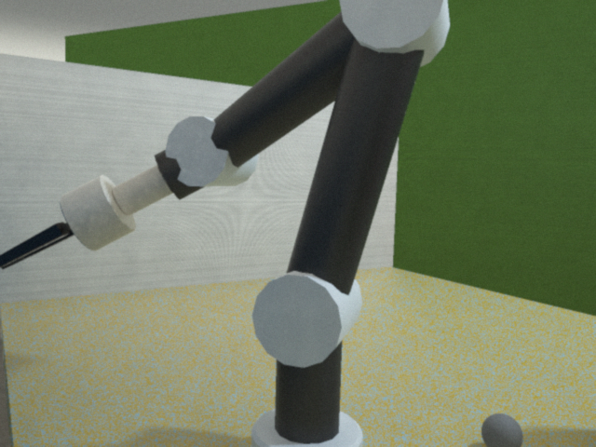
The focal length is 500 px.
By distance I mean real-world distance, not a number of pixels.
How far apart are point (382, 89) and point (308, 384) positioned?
28.7cm

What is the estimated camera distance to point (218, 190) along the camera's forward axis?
1365 millimetres

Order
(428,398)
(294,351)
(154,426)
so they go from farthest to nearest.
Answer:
(428,398), (154,426), (294,351)

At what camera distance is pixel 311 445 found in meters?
0.490

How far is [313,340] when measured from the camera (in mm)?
465

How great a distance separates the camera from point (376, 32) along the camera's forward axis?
1.395ft

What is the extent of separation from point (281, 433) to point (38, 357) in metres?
0.495

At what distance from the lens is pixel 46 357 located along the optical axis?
0.799m

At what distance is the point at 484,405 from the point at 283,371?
1.077 feet

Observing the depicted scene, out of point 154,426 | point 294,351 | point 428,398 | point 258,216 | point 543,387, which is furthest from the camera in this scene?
point 258,216

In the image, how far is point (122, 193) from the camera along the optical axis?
645 mm

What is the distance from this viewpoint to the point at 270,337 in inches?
18.86

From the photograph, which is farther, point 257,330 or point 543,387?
point 543,387

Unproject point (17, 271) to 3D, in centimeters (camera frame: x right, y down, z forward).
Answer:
(-63.4, 10.8, 112.6)

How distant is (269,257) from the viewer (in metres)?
1.469

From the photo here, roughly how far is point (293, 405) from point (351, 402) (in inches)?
7.78

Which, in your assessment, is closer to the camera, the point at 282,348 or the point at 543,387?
the point at 282,348

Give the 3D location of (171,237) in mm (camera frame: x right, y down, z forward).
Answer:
(-331, 35, 1308)

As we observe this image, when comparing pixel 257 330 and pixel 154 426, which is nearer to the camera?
pixel 257 330

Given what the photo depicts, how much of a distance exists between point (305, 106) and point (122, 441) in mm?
420

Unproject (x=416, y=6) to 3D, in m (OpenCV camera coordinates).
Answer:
(0.098, -0.180, 0.413)

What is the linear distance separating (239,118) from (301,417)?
33.3 cm

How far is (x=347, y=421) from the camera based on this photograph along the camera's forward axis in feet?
1.775
